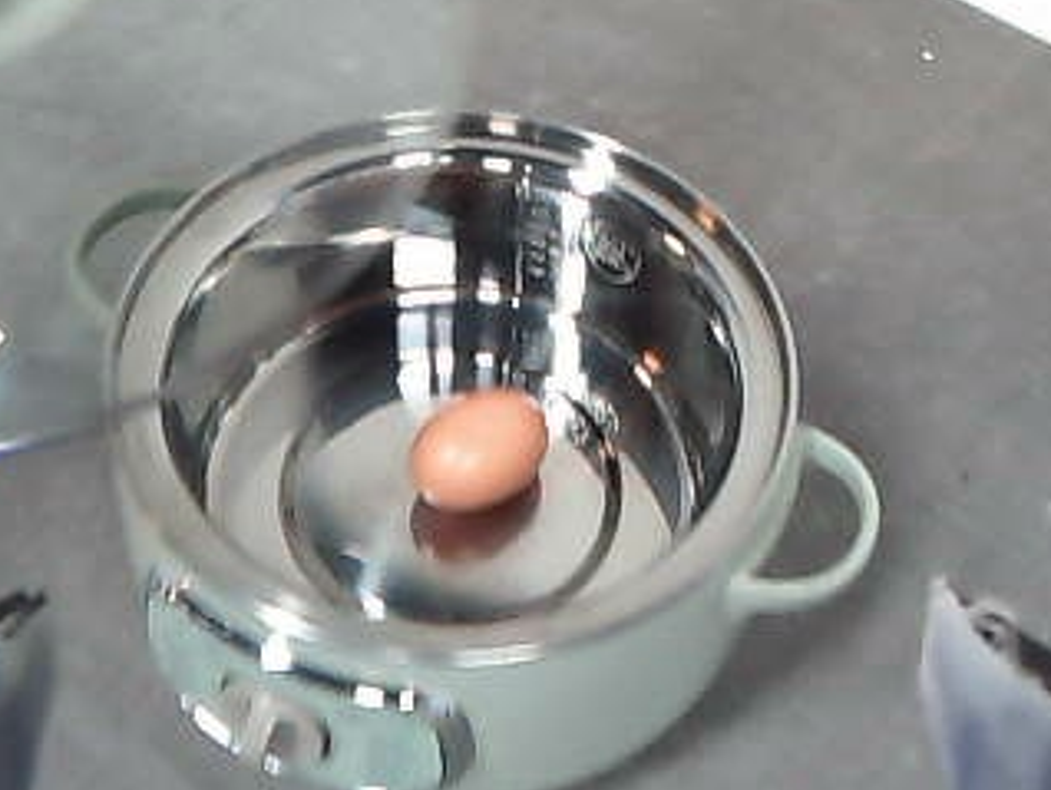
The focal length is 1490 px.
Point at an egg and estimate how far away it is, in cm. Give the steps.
Pixel: (480, 447)
Edges: (411, 449), (546, 449)
Apparent size = 546 - 411 = 135 px
True size ≈ 5.1 cm
Depth = focal length · true size / apparent size = 1490 · 5.1 / 135 = 56.3 cm
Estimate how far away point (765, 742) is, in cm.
57.3
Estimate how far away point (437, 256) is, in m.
0.587
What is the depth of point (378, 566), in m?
0.587
